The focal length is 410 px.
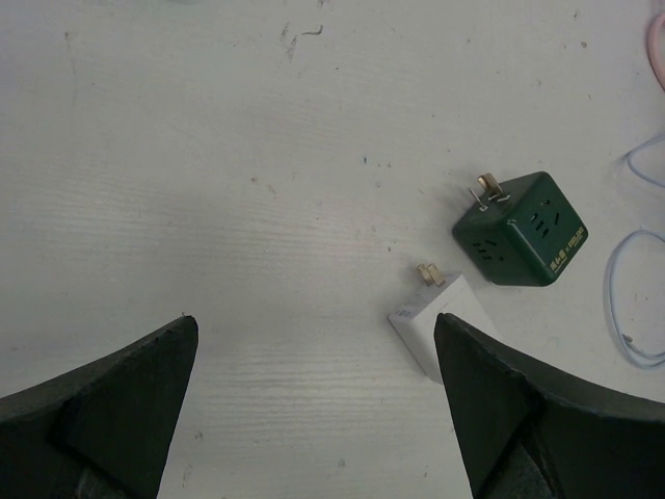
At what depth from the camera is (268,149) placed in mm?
253

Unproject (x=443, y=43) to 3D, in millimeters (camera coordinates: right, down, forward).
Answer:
(79, -158, 304)

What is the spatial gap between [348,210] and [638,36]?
0.351 m

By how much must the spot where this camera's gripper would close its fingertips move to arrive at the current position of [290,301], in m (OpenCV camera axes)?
(-0.022, 0.006, 0.106)

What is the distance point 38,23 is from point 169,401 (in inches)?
8.61

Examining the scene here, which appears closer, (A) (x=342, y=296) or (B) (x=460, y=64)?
(A) (x=342, y=296)

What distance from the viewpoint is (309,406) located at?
25.5 centimetres

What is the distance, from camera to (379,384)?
272 millimetres

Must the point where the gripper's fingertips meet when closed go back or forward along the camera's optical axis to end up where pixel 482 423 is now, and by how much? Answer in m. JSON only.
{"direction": "back", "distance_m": 0.045}

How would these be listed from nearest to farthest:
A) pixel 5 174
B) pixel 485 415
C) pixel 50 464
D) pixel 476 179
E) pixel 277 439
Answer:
1. pixel 50 464
2. pixel 485 415
3. pixel 5 174
4. pixel 277 439
5. pixel 476 179

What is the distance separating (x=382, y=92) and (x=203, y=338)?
0.663 ft

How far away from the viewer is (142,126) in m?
0.228

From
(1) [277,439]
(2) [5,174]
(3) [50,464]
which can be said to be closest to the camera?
(3) [50,464]

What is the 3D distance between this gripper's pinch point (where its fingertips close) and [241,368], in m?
0.115

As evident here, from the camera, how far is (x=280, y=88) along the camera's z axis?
258 millimetres

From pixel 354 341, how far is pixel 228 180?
0.130 metres

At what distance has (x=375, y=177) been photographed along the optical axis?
279 mm

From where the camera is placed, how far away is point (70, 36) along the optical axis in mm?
218

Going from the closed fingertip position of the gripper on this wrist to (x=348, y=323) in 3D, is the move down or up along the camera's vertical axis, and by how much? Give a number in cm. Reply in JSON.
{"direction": "down", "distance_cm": 2.2}

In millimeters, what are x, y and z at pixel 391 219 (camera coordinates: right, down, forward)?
(36, -23, 281)

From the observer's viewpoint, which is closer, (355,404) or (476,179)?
(355,404)

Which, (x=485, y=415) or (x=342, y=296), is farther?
(x=342, y=296)

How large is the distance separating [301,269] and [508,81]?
229mm

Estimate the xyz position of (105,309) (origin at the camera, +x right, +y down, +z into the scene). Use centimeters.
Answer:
(-12.7, 3.1, 21.8)

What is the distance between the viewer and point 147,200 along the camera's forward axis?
0.746 ft

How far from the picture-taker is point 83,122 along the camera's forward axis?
0.218 meters

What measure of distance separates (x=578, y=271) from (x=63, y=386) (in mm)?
367
